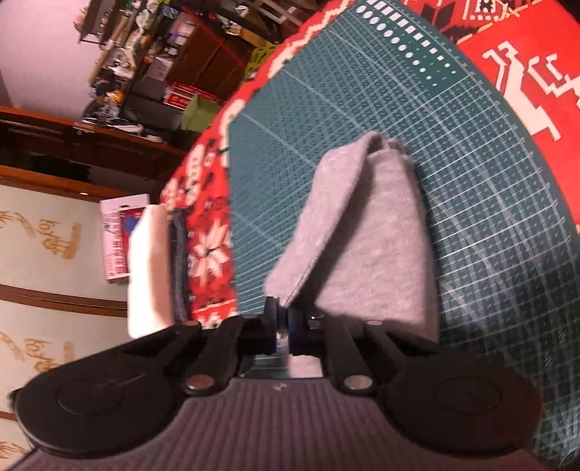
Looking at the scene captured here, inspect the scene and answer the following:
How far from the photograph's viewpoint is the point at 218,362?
6.2 cm

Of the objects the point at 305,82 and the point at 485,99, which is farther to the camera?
the point at 305,82

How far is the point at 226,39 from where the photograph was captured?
1.297 m

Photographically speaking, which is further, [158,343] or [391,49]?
[391,49]

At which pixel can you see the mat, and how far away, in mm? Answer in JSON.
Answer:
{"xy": [471, 173], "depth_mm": 126}

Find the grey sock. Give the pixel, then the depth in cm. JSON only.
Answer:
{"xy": [363, 224], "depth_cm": 13.4}

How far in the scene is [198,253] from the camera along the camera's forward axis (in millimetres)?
393

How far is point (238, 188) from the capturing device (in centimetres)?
32.7

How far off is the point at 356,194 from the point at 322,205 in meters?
0.020

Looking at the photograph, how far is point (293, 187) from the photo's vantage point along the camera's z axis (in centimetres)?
24.8

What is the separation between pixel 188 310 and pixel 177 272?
0.203ft

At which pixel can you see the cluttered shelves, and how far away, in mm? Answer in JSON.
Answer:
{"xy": [152, 54], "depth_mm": 1316}

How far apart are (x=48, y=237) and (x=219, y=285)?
1711 millimetres

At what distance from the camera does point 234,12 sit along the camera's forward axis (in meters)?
1.135

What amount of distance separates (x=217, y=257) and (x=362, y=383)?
309 mm

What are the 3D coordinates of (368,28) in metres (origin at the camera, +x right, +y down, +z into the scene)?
(0.089, -0.211, 0.199)

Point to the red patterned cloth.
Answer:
(526,83)

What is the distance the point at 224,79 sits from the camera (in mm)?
1596

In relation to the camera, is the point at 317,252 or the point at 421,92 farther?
the point at 421,92

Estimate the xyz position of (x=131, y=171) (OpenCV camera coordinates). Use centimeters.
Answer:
(-168.4, -75.4, 265.7)

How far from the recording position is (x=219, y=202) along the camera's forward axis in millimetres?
365
